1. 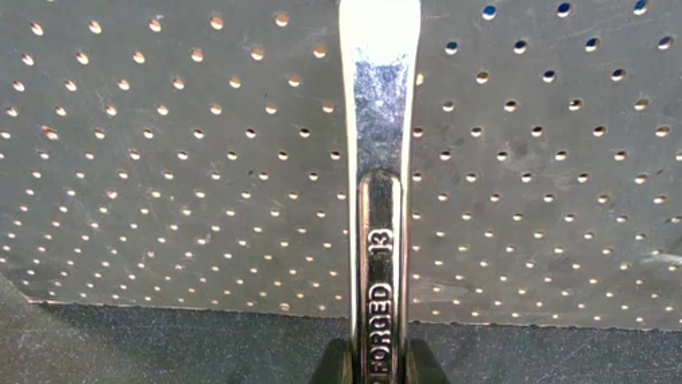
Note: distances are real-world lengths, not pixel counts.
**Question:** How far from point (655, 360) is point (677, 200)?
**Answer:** ~12.5 centimetres

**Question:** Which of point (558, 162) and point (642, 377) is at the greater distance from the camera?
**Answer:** Point (642, 377)

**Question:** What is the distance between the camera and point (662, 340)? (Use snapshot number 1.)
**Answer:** ~26.7 centimetres

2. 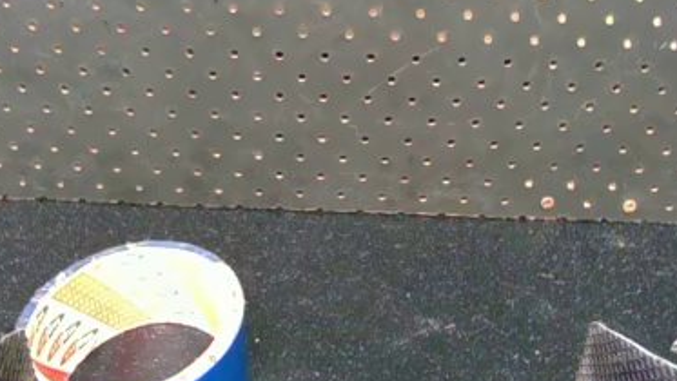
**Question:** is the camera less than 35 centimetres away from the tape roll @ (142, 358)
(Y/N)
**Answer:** Y

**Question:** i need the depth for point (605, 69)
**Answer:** ~33.2 centimetres

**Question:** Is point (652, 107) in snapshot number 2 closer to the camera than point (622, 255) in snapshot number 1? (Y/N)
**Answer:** N

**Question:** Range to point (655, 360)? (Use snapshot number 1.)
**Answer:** ~25.9 centimetres

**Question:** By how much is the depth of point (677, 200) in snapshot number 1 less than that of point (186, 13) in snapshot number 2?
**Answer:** 11.9 centimetres

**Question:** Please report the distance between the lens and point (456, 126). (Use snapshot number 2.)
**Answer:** ~35.0 centimetres

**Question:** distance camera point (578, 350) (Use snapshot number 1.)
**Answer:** ~27.0 centimetres

